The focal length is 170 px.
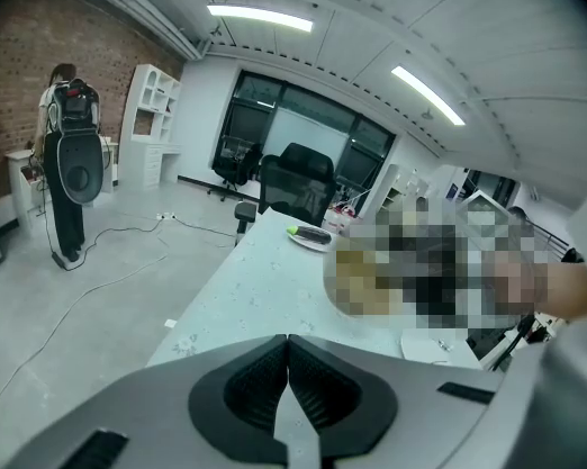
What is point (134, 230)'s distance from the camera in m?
1.281

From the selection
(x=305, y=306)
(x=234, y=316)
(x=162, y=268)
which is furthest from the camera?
(x=162, y=268)

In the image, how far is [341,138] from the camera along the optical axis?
3391mm

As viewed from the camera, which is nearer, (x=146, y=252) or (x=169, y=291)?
(x=169, y=291)

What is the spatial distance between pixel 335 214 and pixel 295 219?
108.91 inches

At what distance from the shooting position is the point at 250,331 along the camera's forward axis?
18.8 cm

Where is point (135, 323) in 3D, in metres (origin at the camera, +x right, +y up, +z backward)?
(-0.879, -0.478, -0.648)

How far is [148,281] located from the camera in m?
0.919

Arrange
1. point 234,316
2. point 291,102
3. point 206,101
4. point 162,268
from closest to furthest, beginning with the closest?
point 234,316 < point 162,268 < point 206,101 < point 291,102

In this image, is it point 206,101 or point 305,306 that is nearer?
point 305,306

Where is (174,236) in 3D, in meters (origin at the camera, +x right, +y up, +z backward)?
(-1.166, -0.003, -1.463)

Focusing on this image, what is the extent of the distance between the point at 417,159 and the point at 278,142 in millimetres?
3037

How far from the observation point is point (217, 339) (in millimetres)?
160

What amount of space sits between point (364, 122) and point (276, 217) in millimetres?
3919

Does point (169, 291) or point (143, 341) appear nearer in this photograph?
point (143, 341)

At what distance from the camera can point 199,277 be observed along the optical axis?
3.820 feet

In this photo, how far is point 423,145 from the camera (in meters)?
3.072

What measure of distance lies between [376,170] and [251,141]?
9.213ft

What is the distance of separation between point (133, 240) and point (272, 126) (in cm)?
324.8

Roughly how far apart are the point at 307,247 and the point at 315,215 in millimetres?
675

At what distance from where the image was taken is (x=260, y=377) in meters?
0.060

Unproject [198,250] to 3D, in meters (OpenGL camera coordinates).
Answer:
(-0.878, -0.135, -1.435)

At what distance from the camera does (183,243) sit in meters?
1.431
